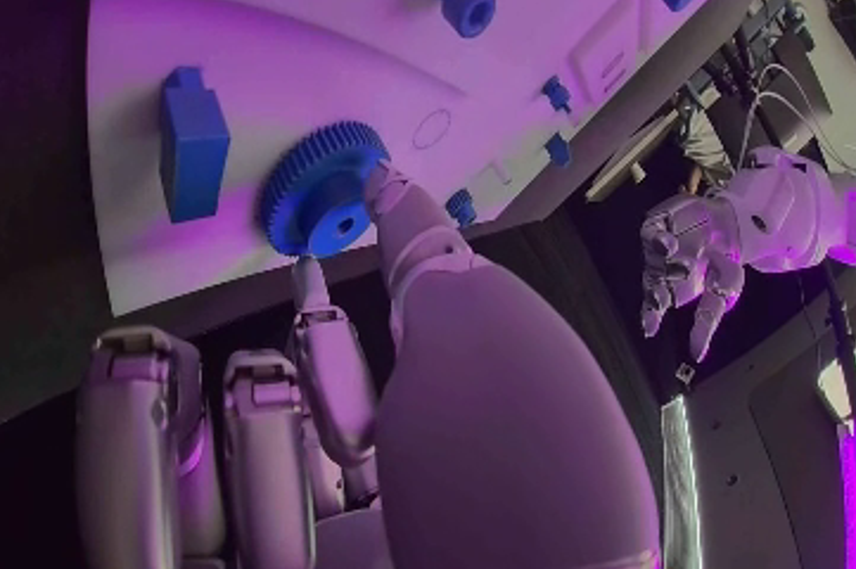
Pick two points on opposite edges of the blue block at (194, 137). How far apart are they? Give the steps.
Real size ≈ 3.1 cm
Opposite edges: (194, 67), (194, 219)
Apparent size = 219 − 67 = 152 px
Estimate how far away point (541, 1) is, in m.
0.097
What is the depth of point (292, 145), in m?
0.106
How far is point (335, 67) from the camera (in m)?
0.089
